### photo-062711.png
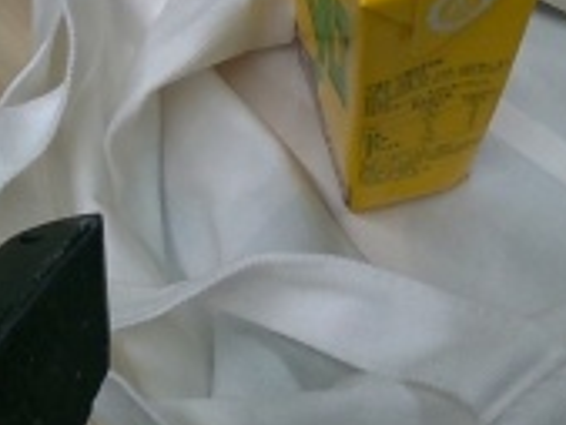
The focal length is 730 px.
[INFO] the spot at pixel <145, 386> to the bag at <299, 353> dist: 4.0 cm.
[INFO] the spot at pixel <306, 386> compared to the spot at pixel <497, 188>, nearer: The spot at pixel <306, 386>.
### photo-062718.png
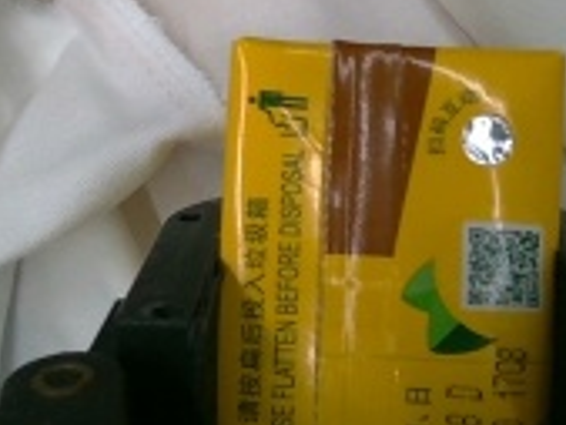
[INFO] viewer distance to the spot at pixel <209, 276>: 7.2 cm.
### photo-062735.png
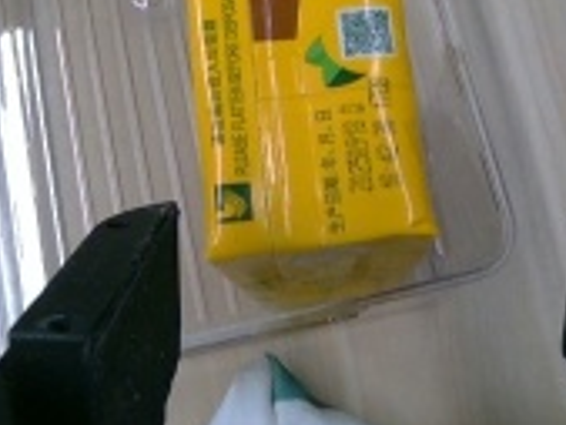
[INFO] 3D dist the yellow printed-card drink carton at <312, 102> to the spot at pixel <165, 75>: 13.7 cm.
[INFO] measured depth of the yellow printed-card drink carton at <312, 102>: 12.5 cm.
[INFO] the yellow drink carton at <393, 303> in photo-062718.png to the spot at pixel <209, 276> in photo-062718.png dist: 1.8 cm.
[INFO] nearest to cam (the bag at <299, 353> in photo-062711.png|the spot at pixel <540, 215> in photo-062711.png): The bag at <299, 353> in photo-062711.png.
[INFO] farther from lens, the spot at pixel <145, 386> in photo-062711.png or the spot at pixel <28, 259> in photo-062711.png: The spot at pixel <145, 386> in photo-062711.png.
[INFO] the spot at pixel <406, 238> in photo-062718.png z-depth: 7.1 cm.
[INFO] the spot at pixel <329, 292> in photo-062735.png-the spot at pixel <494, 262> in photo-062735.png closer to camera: The spot at pixel <329, 292> in photo-062735.png.
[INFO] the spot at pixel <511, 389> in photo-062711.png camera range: 13.5 cm.
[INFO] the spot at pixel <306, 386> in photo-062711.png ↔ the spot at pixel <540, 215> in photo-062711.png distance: 10.1 cm.
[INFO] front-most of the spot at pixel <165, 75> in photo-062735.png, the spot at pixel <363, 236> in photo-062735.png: The spot at pixel <363, 236> in photo-062735.png.
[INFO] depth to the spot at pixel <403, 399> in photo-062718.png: 7.1 cm.
